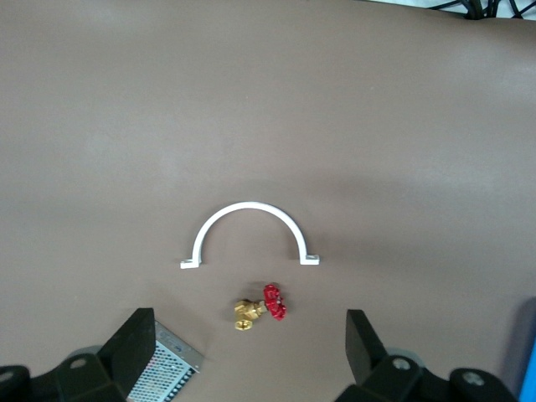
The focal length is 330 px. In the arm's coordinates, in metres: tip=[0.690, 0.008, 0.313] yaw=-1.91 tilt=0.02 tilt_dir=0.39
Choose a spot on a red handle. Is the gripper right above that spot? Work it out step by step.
Red handle: at (275, 302)
Where the gripper would land: (267, 231)
Error right in the image ≈ 0.010 m
Error up in the image ≈ -0.095 m
Image right, in the arm's axes = (cos(yaw), sin(yaw)) = (cos(-1.91), sin(-1.91)) = (-0.333, -0.943)
Image up, in the arm's axes = (-sin(yaw), cos(yaw)) = (0.943, -0.333)
Move = error right × image right + error up × image up = 0.010 × (-0.333, -0.943) + (-0.095) × (0.943, -0.333) = (-0.093, 0.022) m
Goal = tip + move = (0.690, 0.008) + (-0.093, 0.022) = (0.597, 0.030) m
Distance to move = √((-0.093)² + 0.022²) = 0.096 m
Lined up (within 0.02 m)? 0.096 ≥ 0.02, so no
